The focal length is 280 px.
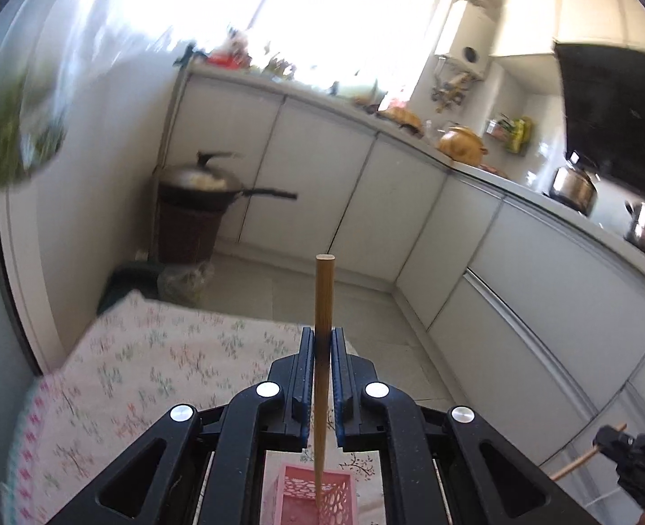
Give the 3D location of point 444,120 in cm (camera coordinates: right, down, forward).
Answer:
(80.9, -94.9, 153.6)

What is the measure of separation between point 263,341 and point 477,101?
1.839m

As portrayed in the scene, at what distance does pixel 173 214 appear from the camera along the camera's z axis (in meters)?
0.798

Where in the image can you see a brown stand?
(188,234)

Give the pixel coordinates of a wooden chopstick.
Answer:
[323, 307]

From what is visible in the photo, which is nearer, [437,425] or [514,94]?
[437,425]

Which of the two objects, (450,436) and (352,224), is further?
(352,224)

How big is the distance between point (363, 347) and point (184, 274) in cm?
68.0

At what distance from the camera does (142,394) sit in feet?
0.939

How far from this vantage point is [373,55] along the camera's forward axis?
4.412ft

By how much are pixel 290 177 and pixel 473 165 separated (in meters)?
0.825

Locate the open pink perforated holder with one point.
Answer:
(311,509)

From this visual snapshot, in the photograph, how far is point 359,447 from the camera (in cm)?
6.8

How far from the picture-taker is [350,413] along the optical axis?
2.90 inches

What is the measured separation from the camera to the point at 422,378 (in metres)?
0.943

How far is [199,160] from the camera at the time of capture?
817 millimetres

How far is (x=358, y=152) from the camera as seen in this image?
1.071 m

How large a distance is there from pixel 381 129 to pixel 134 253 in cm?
109.6

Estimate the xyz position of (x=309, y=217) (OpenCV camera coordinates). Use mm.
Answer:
(-55, -195, 1180)

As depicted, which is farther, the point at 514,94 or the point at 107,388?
the point at 514,94
